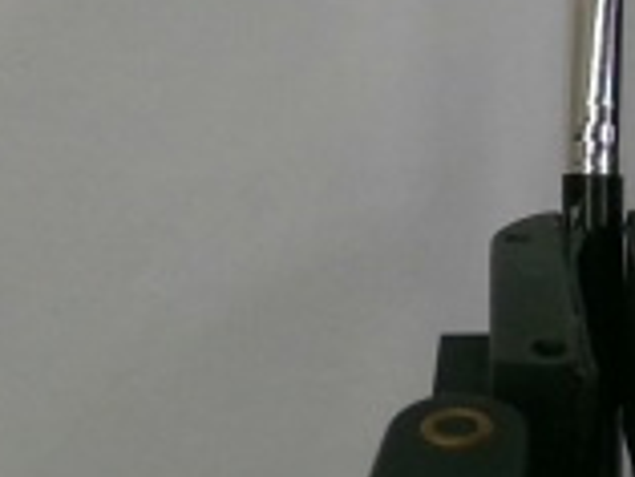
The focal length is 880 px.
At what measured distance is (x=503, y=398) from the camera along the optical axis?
0.250 ft

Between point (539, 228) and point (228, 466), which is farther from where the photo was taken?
point (228, 466)

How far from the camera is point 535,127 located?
129 mm

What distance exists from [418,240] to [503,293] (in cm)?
4.7

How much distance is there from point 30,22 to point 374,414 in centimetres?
8.3

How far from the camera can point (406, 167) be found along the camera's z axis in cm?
13.4

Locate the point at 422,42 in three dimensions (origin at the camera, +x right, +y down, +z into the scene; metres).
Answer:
(0.016, -0.030, 0.135)

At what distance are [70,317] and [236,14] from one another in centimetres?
5.3

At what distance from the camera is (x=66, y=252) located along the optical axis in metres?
0.146

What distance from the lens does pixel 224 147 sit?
141 mm

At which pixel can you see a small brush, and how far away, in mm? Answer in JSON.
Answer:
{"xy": [600, 14], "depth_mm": 95}

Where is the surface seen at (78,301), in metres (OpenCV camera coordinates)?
(-0.035, 0.010, 0.145)

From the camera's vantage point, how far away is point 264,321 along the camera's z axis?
5.39 inches

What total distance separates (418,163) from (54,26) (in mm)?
63

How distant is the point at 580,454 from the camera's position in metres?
0.076

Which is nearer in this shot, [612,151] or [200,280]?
[612,151]

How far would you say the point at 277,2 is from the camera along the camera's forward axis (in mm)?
142

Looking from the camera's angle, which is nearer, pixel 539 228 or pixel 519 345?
pixel 519 345
